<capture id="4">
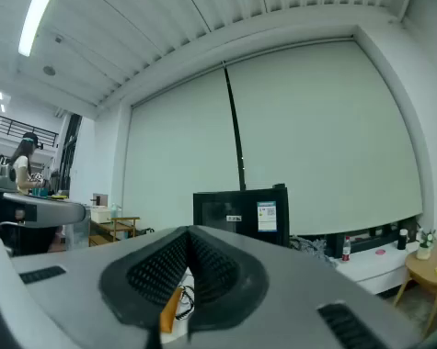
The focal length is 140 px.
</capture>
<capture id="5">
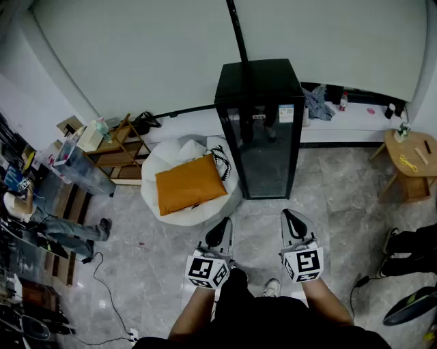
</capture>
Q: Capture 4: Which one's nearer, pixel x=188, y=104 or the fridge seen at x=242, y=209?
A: The fridge seen at x=242, y=209 is the nearer one.
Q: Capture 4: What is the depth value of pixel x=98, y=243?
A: Close to 1.18 m.
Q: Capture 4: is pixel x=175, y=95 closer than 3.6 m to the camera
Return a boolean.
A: true
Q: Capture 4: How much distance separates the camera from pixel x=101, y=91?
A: It's about 1.67 m away.
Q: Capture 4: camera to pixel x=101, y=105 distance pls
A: 1.87 m from the camera.
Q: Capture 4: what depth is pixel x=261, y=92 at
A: Approximately 1.29 m.
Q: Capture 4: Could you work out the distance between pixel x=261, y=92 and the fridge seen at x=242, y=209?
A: About 1.28 m, straight-line.
